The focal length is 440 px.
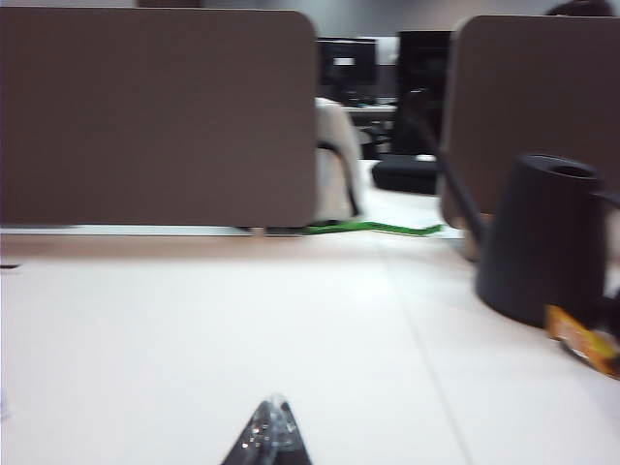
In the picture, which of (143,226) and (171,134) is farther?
(143,226)

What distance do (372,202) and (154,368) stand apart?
63.2 centimetres

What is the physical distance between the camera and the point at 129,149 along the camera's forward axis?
0.68 meters

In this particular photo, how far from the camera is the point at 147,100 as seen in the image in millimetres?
653

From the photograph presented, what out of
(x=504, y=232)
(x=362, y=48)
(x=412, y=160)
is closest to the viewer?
(x=504, y=232)

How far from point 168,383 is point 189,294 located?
0.543 ft

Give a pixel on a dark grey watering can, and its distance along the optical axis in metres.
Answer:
(542,236), 0.470 metres

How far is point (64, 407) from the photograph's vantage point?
0.36 meters

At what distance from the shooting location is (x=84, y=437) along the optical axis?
1.081ft

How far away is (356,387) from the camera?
388 millimetres

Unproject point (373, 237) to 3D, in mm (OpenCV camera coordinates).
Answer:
(98, 11, 746)

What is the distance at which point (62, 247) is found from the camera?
68.2 centimetres

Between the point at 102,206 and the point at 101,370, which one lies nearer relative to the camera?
the point at 101,370

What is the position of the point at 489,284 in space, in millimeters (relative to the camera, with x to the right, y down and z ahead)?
(209, 64, 530)

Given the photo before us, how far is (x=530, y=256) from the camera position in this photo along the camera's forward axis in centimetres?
48.1

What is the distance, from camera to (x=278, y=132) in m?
0.68

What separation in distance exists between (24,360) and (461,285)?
49.6cm

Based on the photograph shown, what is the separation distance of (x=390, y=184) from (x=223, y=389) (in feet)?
2.48
